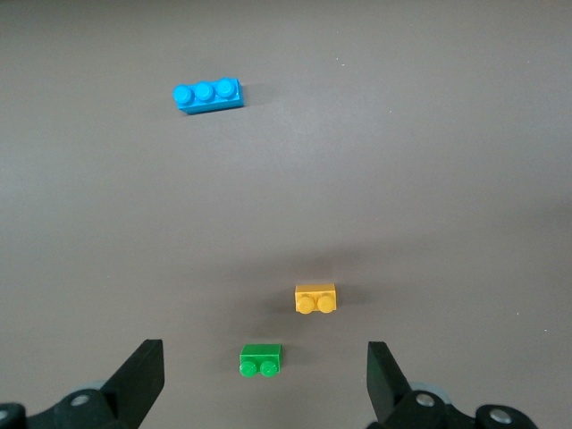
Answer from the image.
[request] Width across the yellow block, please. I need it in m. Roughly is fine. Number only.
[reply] 0.04
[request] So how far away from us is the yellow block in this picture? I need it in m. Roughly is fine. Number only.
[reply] 0.54
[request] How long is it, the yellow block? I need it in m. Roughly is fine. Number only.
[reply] 0.06
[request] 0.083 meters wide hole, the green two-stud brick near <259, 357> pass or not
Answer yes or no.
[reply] Yes.
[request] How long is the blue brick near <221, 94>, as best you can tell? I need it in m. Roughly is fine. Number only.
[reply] 0.10
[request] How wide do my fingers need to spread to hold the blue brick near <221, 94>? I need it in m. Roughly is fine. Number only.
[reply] 0.04
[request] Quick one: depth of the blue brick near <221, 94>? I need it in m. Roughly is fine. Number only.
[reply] 0.49
